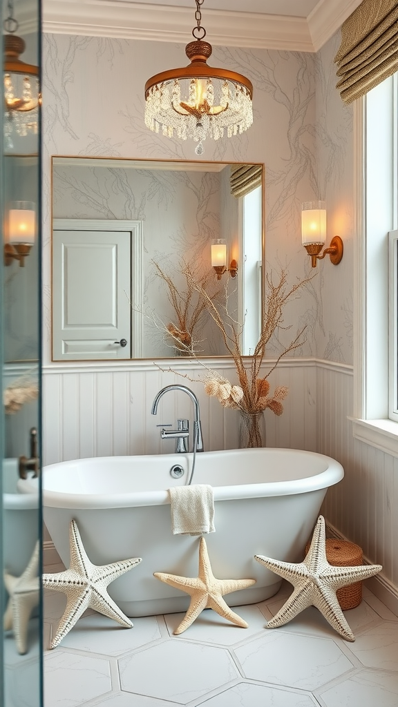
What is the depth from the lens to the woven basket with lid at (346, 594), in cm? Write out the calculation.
Opposite edges: (338, 538), (356, 607)
Physical size parallel to the image plane ≈ 29.9 cm
Apparent size = √((356 − 338)² + (607 − 538)²) = 71 px
Focal length ≈ 580 px
Distance from the camera = focal length × physical size ÷ apparent size = 580 × 29.9 ÷ 71 = 244.3 cm
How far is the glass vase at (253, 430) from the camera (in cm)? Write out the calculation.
Opposite edges: (251, 413), (251, 448)
Physical size parallel to the image plane ≈ 17.7 cm
Apparent size = 448 − 413 = 35 px
Distance from the camera = focal length × physical size ÷ apparent size = 580 × 17.7 ÷ 35 = 293.3 cm
